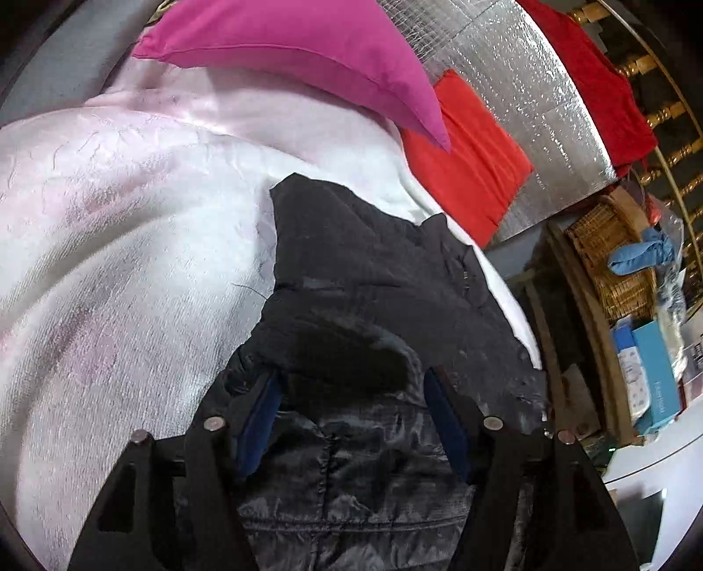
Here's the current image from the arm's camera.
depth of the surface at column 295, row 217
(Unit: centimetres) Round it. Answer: 19 cm
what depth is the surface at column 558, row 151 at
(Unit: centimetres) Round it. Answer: 56 cm
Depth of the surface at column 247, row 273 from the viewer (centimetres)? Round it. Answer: 17 cm
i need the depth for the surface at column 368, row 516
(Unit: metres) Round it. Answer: 0.13 m
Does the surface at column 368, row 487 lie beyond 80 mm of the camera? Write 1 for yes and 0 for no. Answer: 1
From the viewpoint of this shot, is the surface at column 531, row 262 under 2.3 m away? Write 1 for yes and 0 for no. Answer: 1
